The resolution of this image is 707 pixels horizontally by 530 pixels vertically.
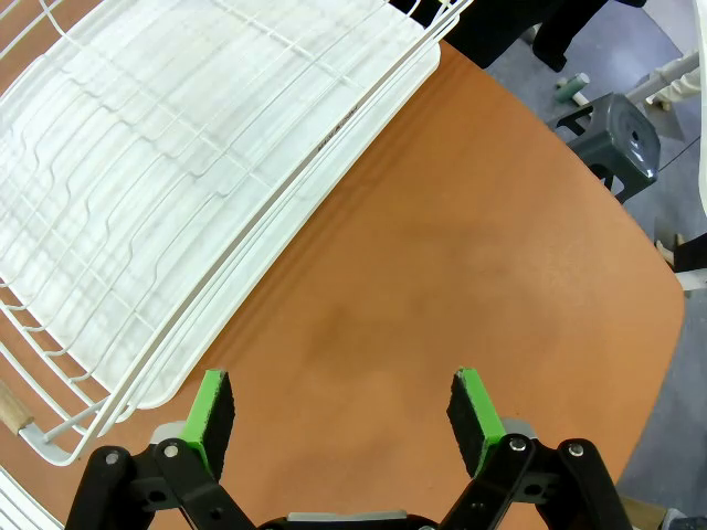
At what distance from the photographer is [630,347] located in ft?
1.217

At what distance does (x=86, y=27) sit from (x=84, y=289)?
0.894 feet

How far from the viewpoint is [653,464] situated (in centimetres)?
124.8

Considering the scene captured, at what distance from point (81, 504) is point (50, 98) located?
371mm

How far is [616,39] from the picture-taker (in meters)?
1.567

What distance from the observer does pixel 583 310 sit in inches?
14.16

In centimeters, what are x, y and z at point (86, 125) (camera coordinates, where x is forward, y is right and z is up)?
(28.2, -23.7, 12.9)

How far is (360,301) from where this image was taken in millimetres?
315

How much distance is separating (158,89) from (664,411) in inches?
77.33

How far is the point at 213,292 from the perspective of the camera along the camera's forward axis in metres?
0.278

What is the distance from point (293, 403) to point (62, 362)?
0.646ft

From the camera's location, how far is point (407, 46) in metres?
0.348

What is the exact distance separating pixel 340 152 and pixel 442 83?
0.140 m

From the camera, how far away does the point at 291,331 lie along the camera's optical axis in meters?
0.302

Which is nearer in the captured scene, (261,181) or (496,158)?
(261,181)

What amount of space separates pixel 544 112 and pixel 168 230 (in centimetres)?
147.6

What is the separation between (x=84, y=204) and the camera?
27.5cm

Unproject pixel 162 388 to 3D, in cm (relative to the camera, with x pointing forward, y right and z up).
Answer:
(26.4, -14.1, -8.6)

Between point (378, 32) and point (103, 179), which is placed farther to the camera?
point (378, 32)

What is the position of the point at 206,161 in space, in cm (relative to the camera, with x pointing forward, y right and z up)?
(30.1, -12.0, 8.9)
